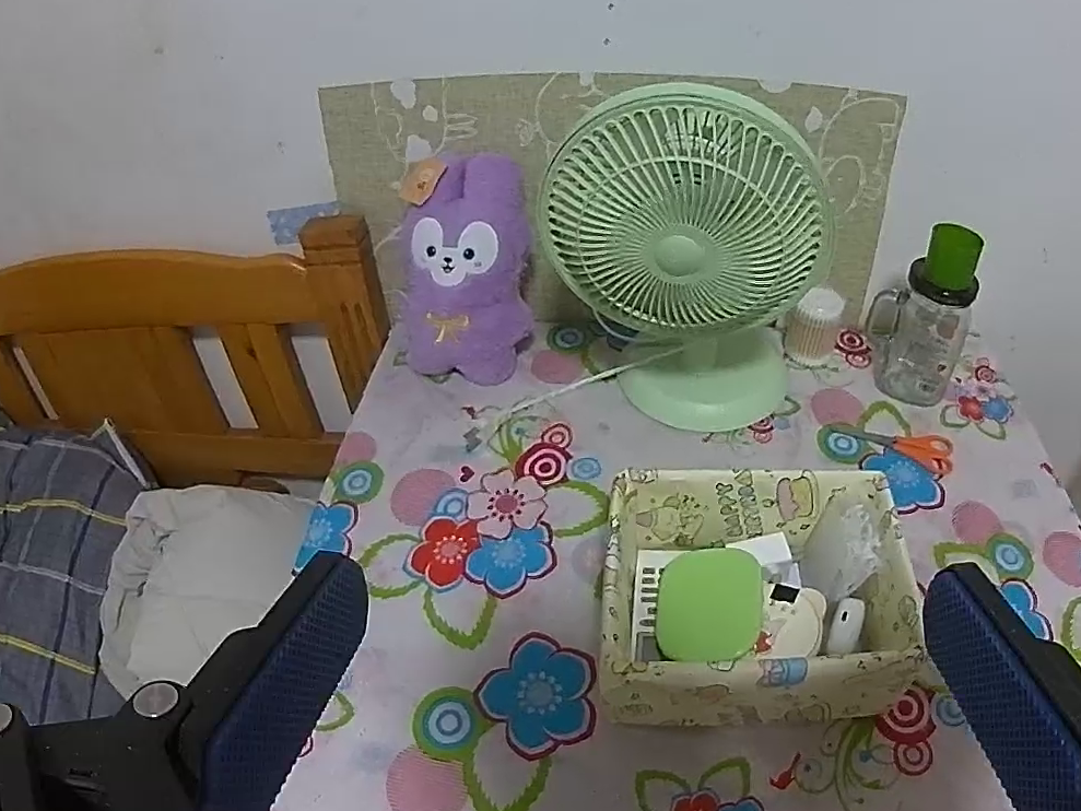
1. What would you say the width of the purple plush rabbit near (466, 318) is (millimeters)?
117 mm.
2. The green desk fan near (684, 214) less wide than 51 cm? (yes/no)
Yes.
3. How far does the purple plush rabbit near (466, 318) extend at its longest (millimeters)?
224 mm.
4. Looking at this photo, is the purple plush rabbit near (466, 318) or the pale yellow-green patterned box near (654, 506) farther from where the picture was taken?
The purple plush rabbit.
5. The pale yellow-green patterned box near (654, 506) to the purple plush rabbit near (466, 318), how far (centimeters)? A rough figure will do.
28 cm.
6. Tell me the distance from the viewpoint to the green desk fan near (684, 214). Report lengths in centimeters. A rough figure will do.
45 cm.
